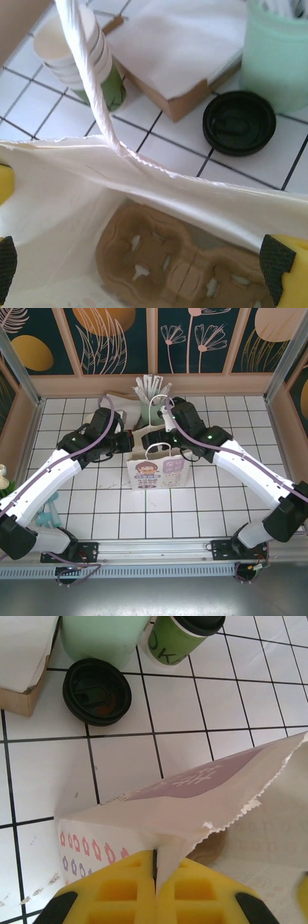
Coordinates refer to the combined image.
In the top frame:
1. What's the lid located at (x=239, y=122)'s width?
89 millimetres.
2. Which is closer to the camera if you compare the brown cup carrier located at (x=183, y=263) and the lid located at (x=239, y=122)?
The brown cup carrier.
3. What's the distance between the brown cup carrier located at (x=183, y=263) and the lid located at (x=239, y=122)?
199 millimetres.
